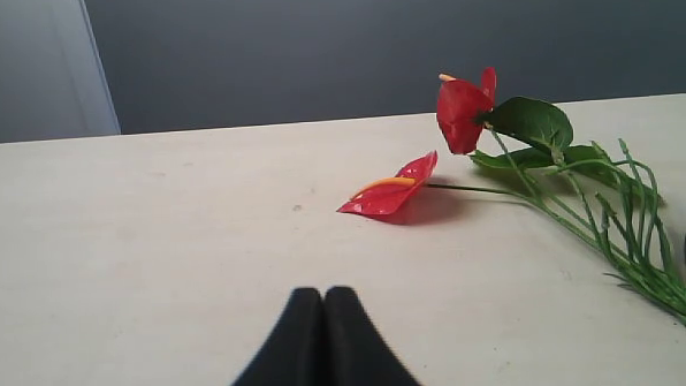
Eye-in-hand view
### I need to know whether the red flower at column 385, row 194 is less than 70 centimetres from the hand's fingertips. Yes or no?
Yes.

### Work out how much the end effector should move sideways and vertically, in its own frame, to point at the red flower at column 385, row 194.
6.1 centimetres to the right, then 12.1 centimetres down.

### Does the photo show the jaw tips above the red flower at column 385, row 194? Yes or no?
No.

